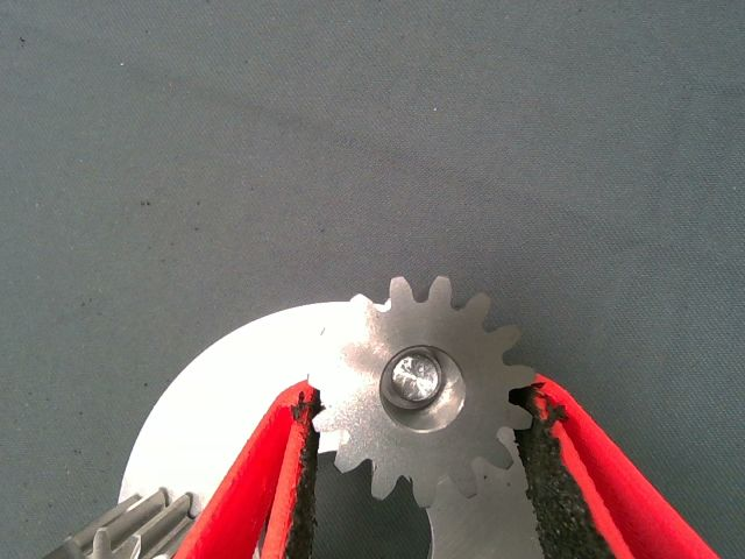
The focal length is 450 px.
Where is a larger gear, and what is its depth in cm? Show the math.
Pixel: (427, 441)
Opposite edges: (371, 491), (480, 294)
Size in the image = sqrt((480 - 371)**2 + (491 - 294)**2) = 225 px
Real size ~ 3.9 cm
Depth = focal length * real size / size in the image = 450 * 3.9 / 225 = 7.8 cm
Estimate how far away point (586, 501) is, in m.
0.06
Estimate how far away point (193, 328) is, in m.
0.14
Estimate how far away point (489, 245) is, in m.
0.14
